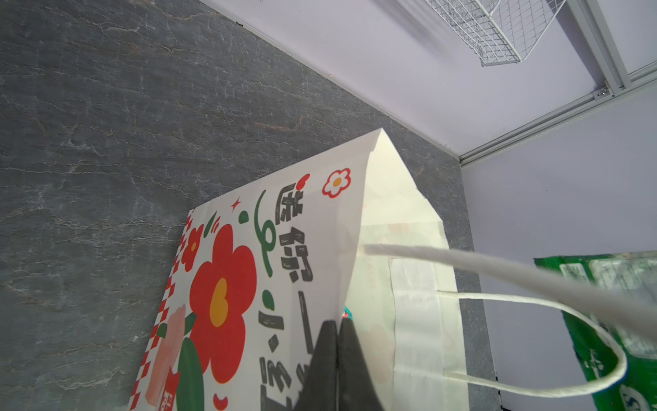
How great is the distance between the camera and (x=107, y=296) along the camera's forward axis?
0.830ft

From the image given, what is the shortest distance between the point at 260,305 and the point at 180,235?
24.7cm

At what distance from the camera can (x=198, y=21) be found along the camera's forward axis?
0.406m

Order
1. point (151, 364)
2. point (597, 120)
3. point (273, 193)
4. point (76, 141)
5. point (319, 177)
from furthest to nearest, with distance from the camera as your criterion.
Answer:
1. point (597, 120)
2. point (76, 141)
3. point (151, 364)
4. point (273, 193)
5. point (319, 177)

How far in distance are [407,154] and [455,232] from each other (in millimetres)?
260

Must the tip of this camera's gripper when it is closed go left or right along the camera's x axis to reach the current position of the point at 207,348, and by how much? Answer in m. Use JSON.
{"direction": "left", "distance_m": 0.076}

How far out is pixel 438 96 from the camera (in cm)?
63.7

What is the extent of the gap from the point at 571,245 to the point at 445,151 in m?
0.404

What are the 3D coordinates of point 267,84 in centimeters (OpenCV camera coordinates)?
(-12.8, -21.6, 45.1)

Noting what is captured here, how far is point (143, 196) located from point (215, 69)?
0.235 metres

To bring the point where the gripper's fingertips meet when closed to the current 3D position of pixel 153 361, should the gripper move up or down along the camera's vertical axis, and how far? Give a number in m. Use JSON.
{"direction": "down", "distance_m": 0.089}

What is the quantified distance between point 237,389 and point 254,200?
0.099 metres

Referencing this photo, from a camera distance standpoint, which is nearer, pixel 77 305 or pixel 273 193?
pixel 273 193

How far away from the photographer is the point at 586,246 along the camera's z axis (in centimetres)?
58.0

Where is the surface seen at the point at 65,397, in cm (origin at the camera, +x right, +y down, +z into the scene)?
(-25.5, 17.3, 22.0)

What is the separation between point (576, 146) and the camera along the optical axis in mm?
625

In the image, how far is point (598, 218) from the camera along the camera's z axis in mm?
573

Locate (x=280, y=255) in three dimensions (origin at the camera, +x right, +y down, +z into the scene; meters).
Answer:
(-0.027, 0.026, 0.120)

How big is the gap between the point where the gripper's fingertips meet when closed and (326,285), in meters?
0.019

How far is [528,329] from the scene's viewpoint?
61.4cm

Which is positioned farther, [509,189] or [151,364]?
[509,189]

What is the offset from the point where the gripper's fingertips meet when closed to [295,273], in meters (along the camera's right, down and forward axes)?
(-0.017, -0.020, 0.015)

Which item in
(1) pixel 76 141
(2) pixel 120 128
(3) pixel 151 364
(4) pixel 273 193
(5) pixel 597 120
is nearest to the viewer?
(4) pixel 273 193

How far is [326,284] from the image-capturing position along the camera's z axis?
95 millimetres

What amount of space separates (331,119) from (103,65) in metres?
0.371

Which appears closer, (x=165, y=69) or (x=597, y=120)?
(x=165, y=69)

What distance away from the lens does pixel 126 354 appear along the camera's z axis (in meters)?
0.249
